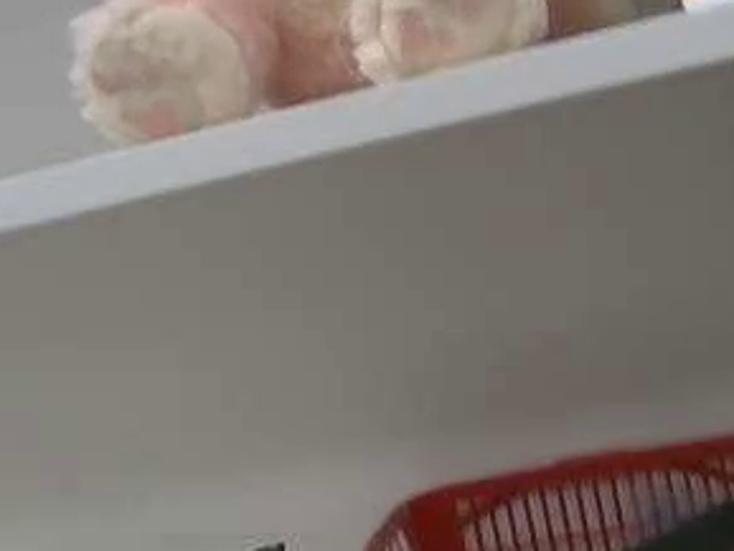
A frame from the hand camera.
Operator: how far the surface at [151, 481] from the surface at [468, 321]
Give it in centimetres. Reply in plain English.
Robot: ~24.2 cm
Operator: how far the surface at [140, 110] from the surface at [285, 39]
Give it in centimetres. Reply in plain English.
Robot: ~8.0 cm
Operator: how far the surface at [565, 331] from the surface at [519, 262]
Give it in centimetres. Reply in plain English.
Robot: ~5.0 cm
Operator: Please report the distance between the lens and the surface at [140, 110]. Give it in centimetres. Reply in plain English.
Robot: I'd estimate 40.5 cm.
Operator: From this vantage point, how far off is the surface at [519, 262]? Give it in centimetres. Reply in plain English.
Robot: Around 59.3 cm.
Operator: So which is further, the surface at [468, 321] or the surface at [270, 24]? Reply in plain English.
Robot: That's the surface at [468, 321].
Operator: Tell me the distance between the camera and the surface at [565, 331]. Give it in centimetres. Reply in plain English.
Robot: Approximately 59.3 cm.
